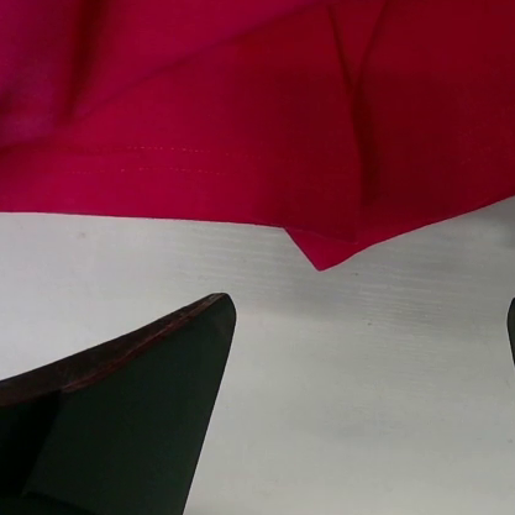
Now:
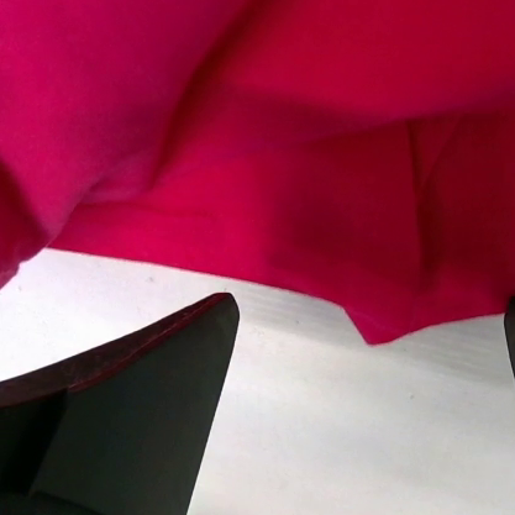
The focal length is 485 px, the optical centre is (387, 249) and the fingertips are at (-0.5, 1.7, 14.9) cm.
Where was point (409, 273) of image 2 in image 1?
[351, 186]
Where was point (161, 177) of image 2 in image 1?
[76, 107]
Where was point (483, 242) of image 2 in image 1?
[421, 142]
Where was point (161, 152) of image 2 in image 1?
[72, 72]
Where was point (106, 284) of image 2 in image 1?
[33, 248]
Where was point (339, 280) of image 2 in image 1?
[281, 205]
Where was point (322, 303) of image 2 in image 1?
[266, 233]
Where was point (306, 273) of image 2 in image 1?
[247, 202]
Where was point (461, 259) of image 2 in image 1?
[401, 164]
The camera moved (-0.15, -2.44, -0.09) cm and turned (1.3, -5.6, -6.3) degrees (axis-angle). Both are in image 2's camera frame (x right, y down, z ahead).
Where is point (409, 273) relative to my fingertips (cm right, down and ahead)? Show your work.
Match in image 1: (351, 186)
Lens distortion: small
Without the rotation = (351, 186) rotated by (-1.3, 5.6, 6.3) degrees = (405, 196)
Disparity in y = 196 - 273 = -77 px
Pixels from centre = 196 - 249 = -53 px
Depth = (focal length * move down - pixels from centre * move ahead) / disparity = (485 * (-2.44) - (-53) * (-0.09)) / (-77) = (-1183.4 - 4.77) / (-77) = -1188.17 / (-77) = 15.4 cm
Right of the camera = (x - centre x) * depth / focal length = (409 - 387) * 15.4 / 485 = 0.7 cm
Down from the camera = (y - centre y) * depth / focal length = (273 - 249) * 15.4 / 485 = 0.8 cm
Offset = (right, down, depth) - fingertips = (0.7, 0.8, 15.4) - (-0.5, 1.7, 14.9) = (1.2, -0.9, 0.5) cm
Between the fingers? maybe
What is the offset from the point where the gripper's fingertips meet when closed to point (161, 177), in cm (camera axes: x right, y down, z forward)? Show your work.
Match in image 1: (76, 107)
Lens distortion: small
Without the rotation = (76, 107) rotated by (-1.3, 5.6, 6.3) degrees = (156, 97)
Disparity in y = 97 - 177 = -80 px
Pixels from centre = 97 - 249 = -152 px
Depth = (focal length * move down - pixels from centre * move ahead) / disparity = (485 * (-2.44) - (-152) * (-0.09)) / (-80) = (-1183.4 - 13.68) / (-80) = -1197.08 / (-80) = 15.0 cm
Right of the camera = (x - centre x) * depth / focal length = (161 - 387) * 15.0 / 485 = -7.0 cm
Down from the camera = (y - centre y) * depth / focal length = (177 - 249) * 15.0 / 485 = -2.2 cm
Offset = (right, down, depth) - fingertips = (-7.0, -2.2, 15.0) - (-0.5, 1.7, 14.9) = (-6.5, -3.9, 0.1) cm
Between the fingers? no
